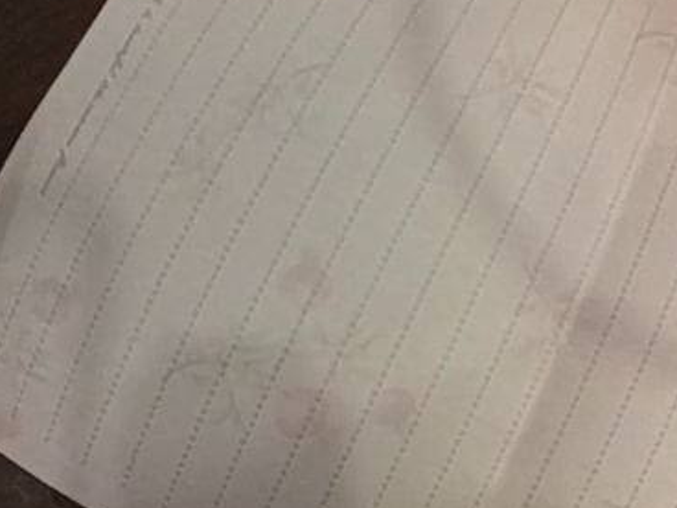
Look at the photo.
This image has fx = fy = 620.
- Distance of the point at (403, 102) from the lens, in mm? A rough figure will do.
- Close to 114 millimetres.
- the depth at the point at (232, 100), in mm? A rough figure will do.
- Estimated at 113 millimetres.
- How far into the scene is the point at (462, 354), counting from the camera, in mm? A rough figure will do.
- I'd estimate 105 millimetres.
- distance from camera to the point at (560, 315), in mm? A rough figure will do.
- Approximately 106 millimetres.
